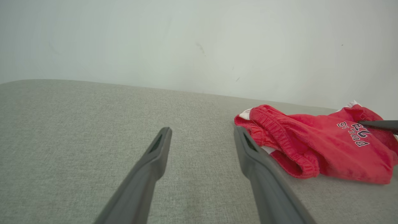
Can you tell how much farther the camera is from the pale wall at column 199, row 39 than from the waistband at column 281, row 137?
About 27.8 centimeters.
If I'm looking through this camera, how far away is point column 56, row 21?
I'd say 39.4 centimeters.
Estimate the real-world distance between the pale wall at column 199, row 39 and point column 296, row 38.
I get 35.4 centimeters.
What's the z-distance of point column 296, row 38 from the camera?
Maybe 54.3 centimeters.
